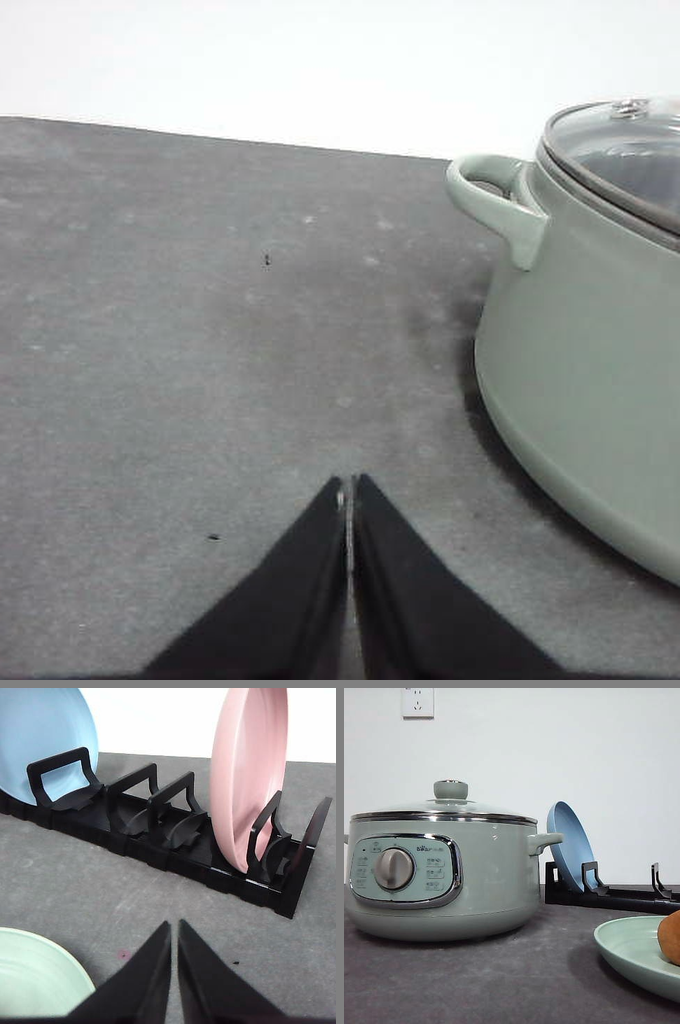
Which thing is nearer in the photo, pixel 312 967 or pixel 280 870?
pixel 312 967

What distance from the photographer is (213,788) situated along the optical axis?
248 mm

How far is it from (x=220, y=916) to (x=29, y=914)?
0.173 metres

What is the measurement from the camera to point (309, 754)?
2.189 feet

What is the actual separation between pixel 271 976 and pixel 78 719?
43.4 centimetres

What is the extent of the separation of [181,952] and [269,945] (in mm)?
194

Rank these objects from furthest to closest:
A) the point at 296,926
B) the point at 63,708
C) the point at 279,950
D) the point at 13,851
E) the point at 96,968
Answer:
1. the point at 63,708
2. the point at 13,851
3. the point at 296,926
4. the point at 279,950
5. the point at 96,968

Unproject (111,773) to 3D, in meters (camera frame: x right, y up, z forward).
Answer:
(-0.106, 0.154, 0.591)

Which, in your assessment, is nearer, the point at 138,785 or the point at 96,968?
the point at 96,968

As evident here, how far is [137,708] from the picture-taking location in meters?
0.644

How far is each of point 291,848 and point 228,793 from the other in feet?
0.579

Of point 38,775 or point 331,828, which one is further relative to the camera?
point 331,828

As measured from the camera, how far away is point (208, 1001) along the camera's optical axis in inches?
2.80

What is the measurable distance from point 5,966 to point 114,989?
19.3 cm

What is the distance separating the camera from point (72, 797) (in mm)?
444

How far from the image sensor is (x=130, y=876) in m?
0.339

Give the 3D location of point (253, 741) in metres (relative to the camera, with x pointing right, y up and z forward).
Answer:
(0.089, 0.121, 0.333)

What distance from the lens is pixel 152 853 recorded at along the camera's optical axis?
344mm

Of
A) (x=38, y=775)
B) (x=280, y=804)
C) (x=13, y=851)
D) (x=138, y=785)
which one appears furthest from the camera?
(x=138, y=785)

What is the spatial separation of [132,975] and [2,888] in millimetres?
277

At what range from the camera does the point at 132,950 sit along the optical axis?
0.851 feet

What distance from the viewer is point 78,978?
21.2 cm

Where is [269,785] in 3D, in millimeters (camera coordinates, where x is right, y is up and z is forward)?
(122, 85, 382)
